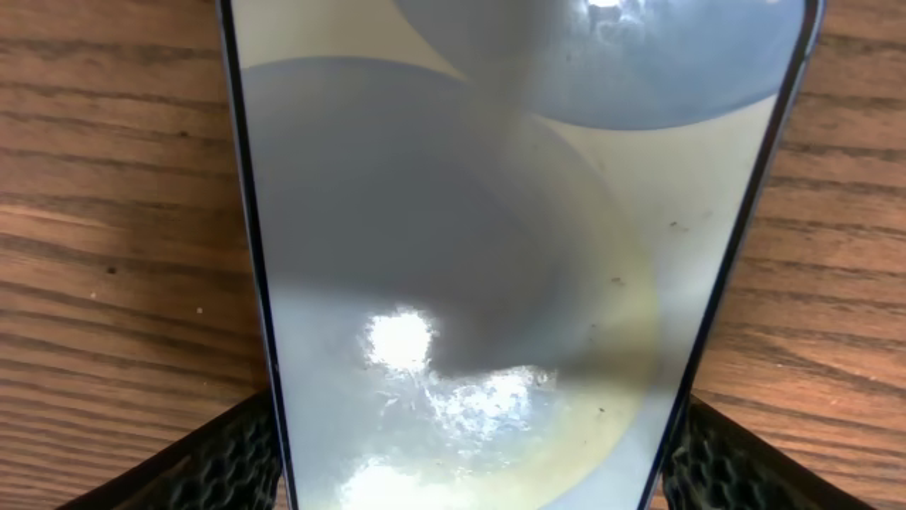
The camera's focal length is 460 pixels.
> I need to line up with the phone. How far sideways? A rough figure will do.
Right: 8 millimetres.
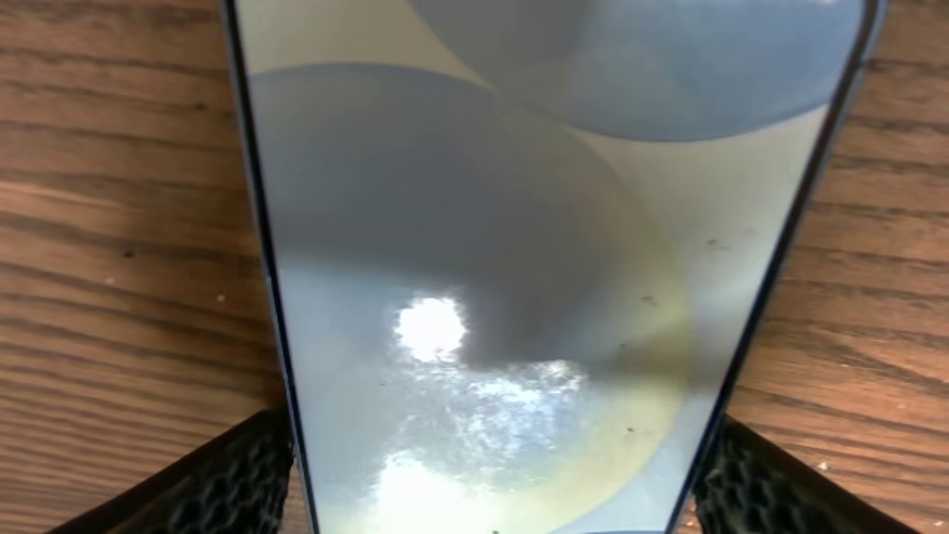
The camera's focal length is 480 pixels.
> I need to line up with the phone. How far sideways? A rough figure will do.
Right: 9 millimetres.
